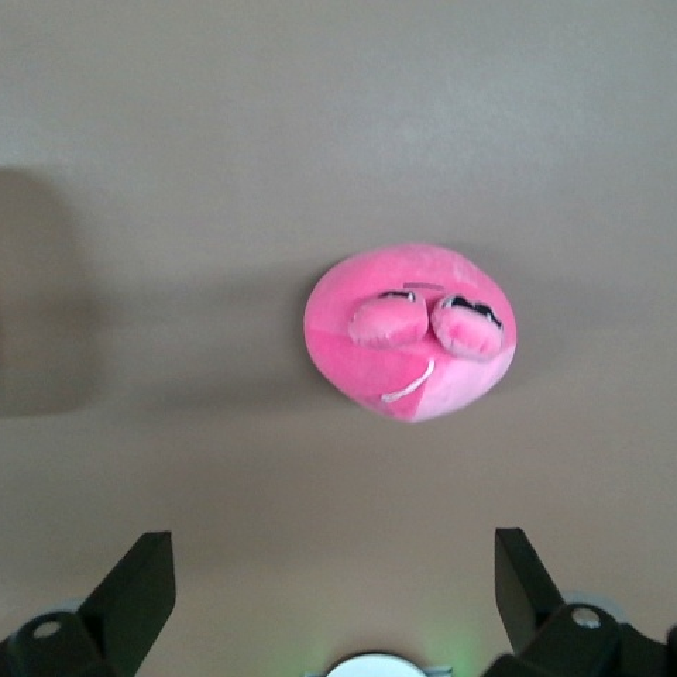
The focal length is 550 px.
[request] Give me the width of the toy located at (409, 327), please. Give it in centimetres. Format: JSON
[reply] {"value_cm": 16.3}
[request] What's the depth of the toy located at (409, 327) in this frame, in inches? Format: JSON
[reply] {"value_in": 14.5}
